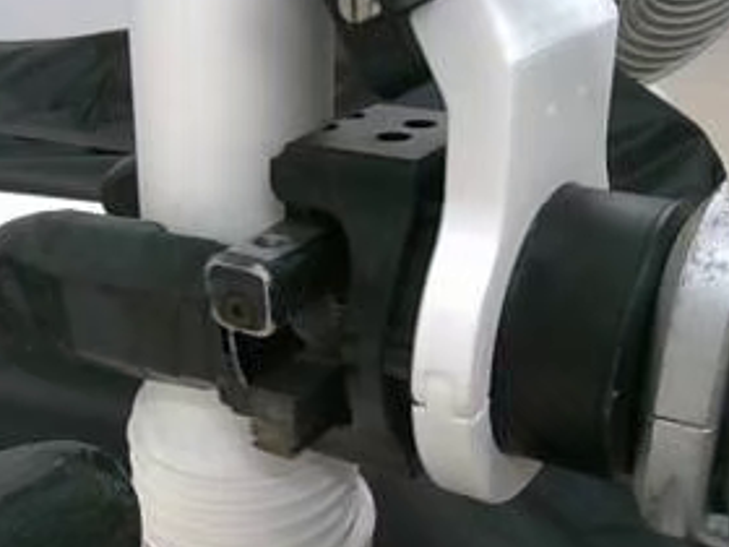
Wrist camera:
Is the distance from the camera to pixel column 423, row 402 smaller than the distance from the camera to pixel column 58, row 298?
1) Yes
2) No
1) Yes
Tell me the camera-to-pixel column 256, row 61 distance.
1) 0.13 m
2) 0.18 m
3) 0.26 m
2) 0.18 m
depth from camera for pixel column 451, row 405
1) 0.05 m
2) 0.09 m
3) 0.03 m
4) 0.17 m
4) 0.17 m
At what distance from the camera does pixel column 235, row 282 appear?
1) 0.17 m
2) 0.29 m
1) 0.17 m
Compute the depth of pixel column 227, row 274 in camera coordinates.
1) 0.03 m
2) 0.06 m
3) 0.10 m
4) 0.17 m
4) 0.17 m
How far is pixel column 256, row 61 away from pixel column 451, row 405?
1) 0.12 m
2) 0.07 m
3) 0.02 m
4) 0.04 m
2) 0.07 m
